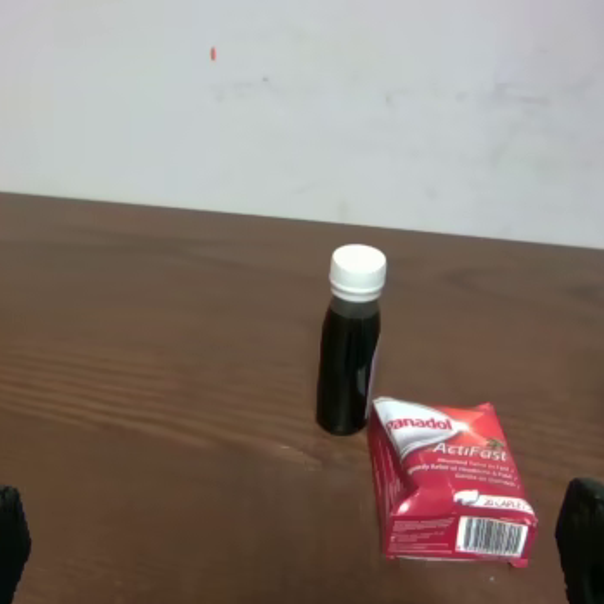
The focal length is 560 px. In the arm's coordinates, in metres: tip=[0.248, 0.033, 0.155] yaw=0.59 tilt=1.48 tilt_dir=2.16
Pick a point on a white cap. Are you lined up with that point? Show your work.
White cap: pixel (357, 269)
Spot straight below the gripper: below the picture
Offset right in the picture ~ 0.045 m
Offset up in the picture ~ 0.202 m
Picture right, in the arm's axes = (cos(yaw), sin(yaw)) = (cos(0.59), sin(0.59)) = (0.831, 0.556)
Picture up, in the arm's axes = (-sin(yaw), cos(yaw)) = (-0.556, 0.831)
Move = offset right * picture right + offset up * picture up = 0.045 * (0.831, 0.556) + 0.202 * (-0.556, 0.831) = (-0.075, 0.193) m
Goal = tip + move = (0.248, 0.033) + (-0.075, 0.193) = (0.173, 0.226) m
Distance to move = sqrt((-0.075)**2 + 0.193**2) = 0.207 m
Lined up (within 0.02 m)? 0.207 >= 0.02, so no
